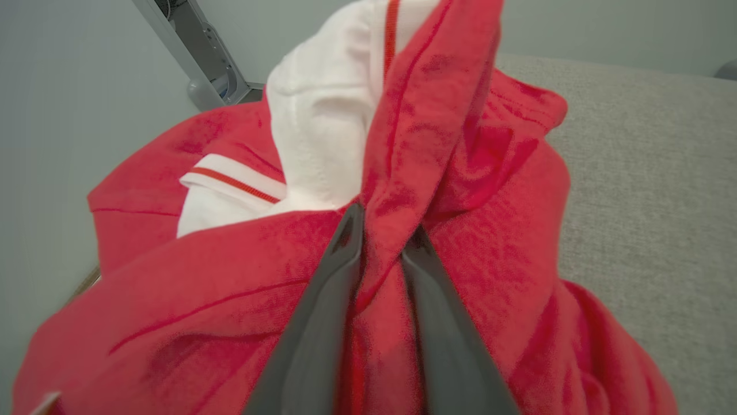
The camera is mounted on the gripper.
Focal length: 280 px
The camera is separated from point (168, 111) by 0.44 m.
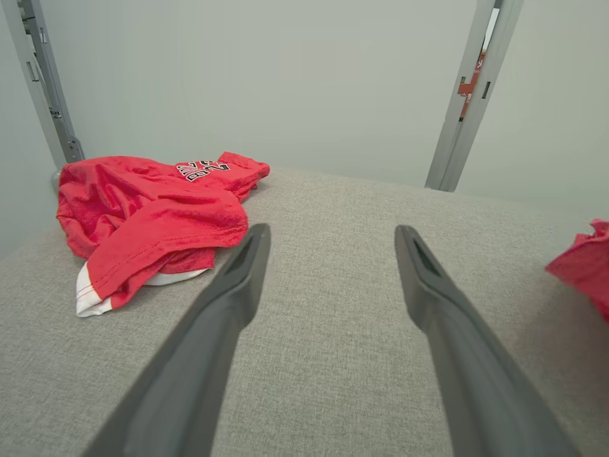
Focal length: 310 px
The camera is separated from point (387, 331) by 0.23 m.
